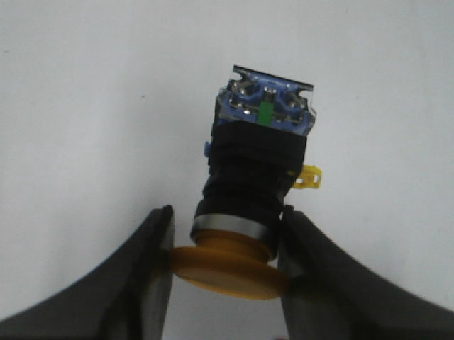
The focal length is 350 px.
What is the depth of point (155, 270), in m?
0.095
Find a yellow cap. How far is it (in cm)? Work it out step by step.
Position in the image: (225, 263)
Endpoints: (173, 249), (287, 277)
Apparent size = √((287 − 173)² + (277 − 249)²) = 117 px
True size ≈ 3.5 cm
Depth = focal length × true size / apparent size = 350 × 3.5 / 117 = 10.5 cm
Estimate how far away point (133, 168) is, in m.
0.190
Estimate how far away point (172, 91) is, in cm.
19.9
